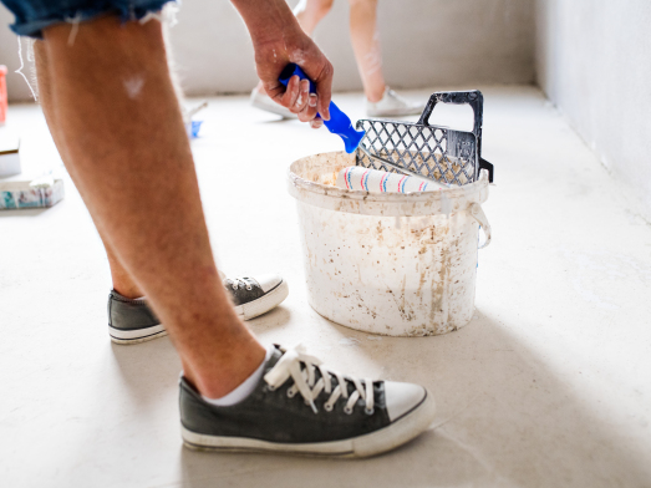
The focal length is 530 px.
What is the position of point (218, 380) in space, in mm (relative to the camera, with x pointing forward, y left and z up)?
(625, 127, -162)

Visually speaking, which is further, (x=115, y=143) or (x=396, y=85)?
(x=396, y=85)

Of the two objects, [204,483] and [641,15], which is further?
[641,15]

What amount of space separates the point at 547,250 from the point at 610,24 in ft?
3.35

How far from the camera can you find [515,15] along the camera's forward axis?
3.62 m

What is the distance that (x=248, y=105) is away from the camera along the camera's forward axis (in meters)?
3.38

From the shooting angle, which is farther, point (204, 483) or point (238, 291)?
point (238, 291)

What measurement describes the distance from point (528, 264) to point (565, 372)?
39cm

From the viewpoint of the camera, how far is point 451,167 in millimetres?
954

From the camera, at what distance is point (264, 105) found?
269 centimetres

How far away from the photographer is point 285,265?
120cm

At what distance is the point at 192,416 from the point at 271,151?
5.42ft

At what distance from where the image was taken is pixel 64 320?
3.30ft

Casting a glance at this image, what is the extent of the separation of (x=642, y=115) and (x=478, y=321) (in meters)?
0.85

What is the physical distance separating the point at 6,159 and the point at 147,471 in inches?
68.9

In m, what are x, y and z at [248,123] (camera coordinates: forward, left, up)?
(2.76, 0.40, 0.63)

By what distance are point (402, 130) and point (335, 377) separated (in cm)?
53

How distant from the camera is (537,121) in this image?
8.29ft

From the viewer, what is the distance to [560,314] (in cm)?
94

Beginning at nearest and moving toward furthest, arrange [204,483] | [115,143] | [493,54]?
[115,143] < [204,483] < [493,54]

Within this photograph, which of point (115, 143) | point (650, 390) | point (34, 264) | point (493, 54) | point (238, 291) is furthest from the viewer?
point (493, 54)

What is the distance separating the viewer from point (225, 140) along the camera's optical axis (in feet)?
7.99

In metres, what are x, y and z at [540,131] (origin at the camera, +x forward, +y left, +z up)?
(2.33, -0.96, 0.50)
